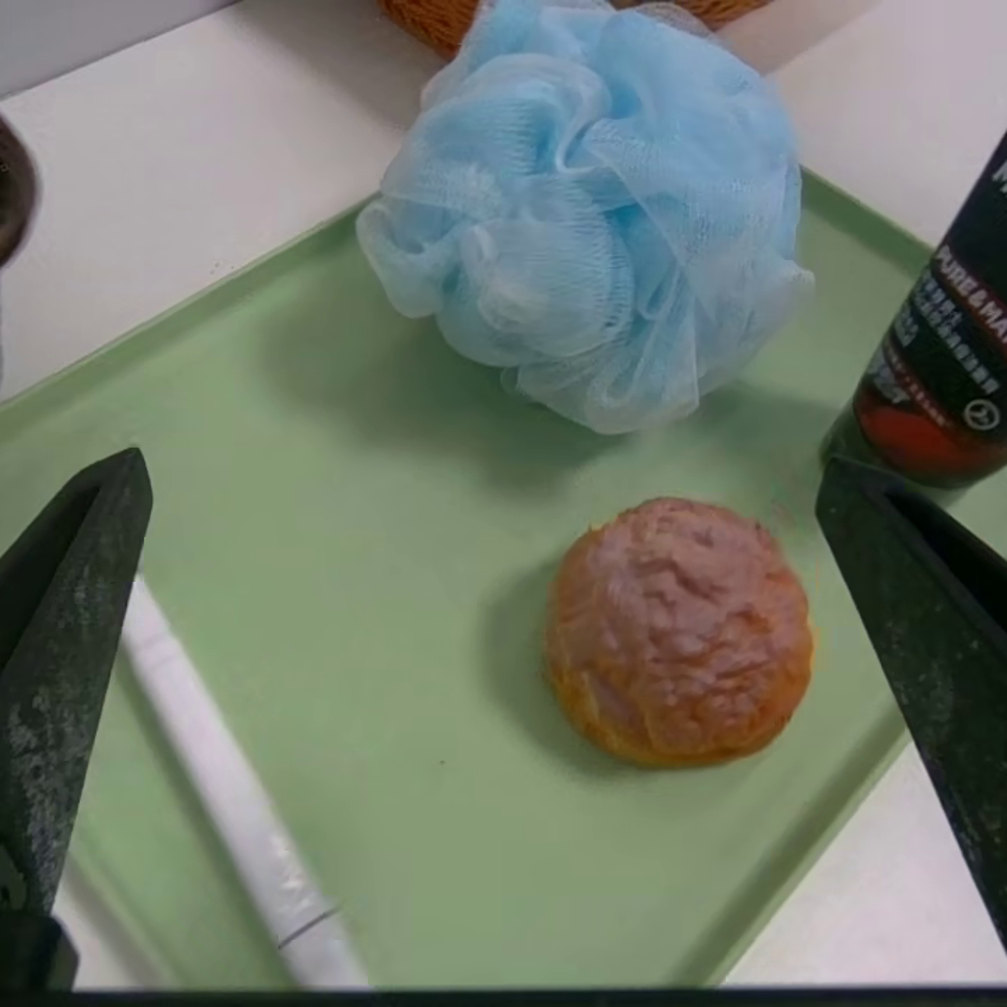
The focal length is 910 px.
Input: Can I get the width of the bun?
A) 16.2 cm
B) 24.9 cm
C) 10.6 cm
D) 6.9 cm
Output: D
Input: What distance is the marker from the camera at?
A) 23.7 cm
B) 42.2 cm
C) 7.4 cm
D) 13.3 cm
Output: A
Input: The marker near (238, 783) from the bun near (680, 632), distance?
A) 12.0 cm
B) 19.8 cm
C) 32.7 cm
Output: A
